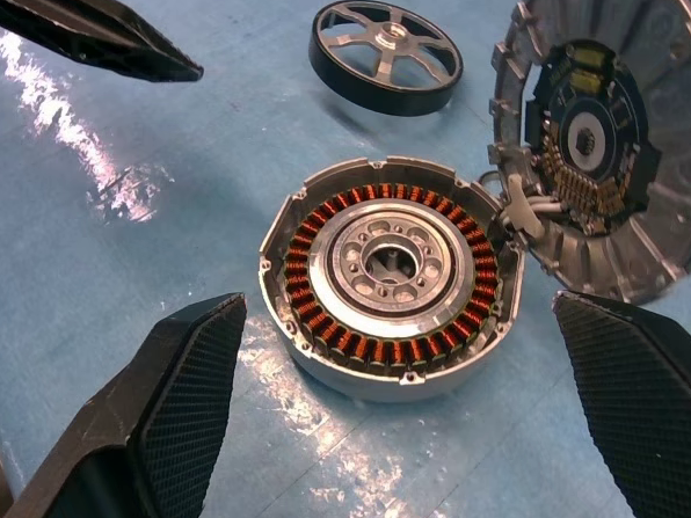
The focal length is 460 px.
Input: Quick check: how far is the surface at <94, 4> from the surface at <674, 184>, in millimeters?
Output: Roughly 188 mm.
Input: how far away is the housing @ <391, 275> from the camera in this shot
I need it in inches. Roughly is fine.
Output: Roughly 7 in.
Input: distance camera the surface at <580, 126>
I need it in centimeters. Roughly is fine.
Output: Roughly 13 cm.
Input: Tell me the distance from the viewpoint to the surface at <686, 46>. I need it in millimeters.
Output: Roughly 94 mm.
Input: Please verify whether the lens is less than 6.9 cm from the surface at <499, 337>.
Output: No.
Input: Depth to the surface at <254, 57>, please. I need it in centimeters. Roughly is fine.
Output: Roughly 29 cm.
